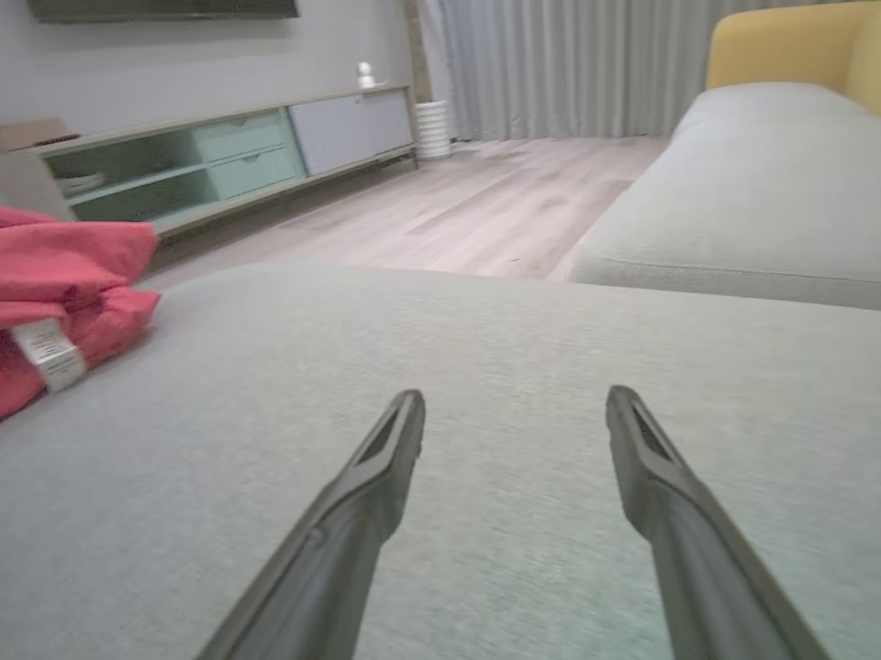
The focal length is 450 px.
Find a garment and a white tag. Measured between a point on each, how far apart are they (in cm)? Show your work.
Garment: at (19, 267), depth ≈ 31.1 cm
White tag: at (52, 354), depth ≈ 30.9 cm
Difference in the image plane ≈ 7.0 cm
Depth difference = 31.1 - 30.9 = 0.2 cm
Straight-line distance = sqrt(difference in the image plane^2 + depth difference^2) = sqrt(7.0^2 + 0.2^2) = 7.0 cm
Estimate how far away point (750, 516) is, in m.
0.172
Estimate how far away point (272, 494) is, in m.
0.211
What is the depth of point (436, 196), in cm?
226.0
